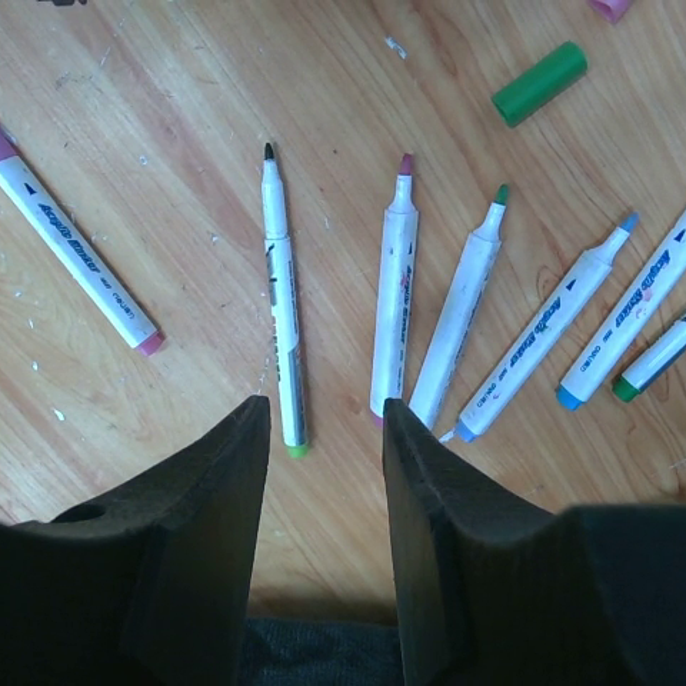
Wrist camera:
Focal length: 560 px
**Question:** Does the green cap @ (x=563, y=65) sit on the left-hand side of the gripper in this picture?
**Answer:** no

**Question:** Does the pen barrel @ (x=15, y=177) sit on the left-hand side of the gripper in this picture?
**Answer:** yes

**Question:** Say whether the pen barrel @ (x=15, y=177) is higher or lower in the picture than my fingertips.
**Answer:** The pen barrel @ (x=15, y=177) is higher in the picture.

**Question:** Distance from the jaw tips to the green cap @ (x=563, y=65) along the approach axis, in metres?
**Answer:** The green cap @ (x=563, y=65) lies ahead of the gripper tips, along the gripper axis, by 0.106 metres.

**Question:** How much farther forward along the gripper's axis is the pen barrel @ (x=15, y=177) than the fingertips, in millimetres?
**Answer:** In the pointing direction, the distance still to close between the jaws and the pen barrel @ (x=15, y=177) is 102 millimetres.

